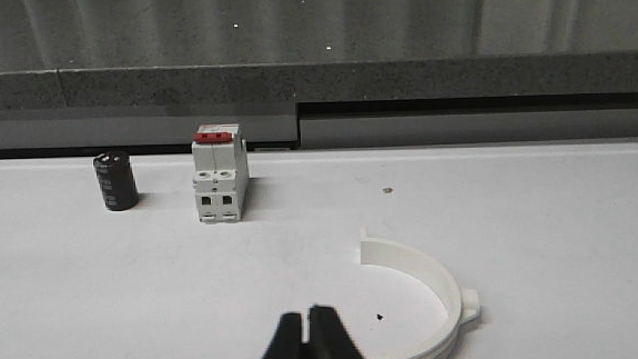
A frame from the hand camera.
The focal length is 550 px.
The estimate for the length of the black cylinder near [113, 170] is two inches.
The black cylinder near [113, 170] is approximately one inch in width.
